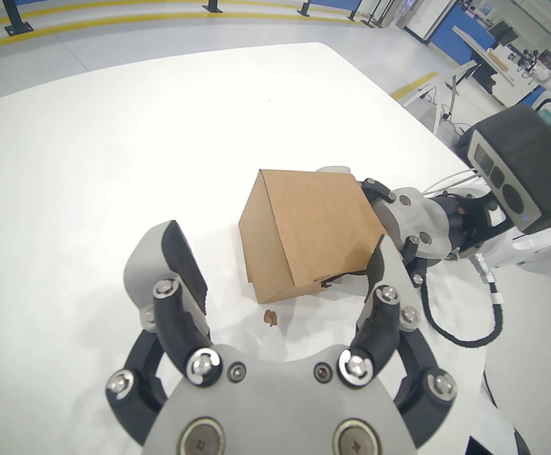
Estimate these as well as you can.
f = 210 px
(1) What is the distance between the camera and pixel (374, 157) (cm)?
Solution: 34.2
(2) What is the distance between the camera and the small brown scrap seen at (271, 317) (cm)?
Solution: 17.5
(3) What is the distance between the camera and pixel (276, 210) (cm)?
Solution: 12.0
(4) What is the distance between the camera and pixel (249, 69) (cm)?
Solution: 33.4
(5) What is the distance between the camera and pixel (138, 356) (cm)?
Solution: 7.3
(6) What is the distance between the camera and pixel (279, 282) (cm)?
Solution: 12.4
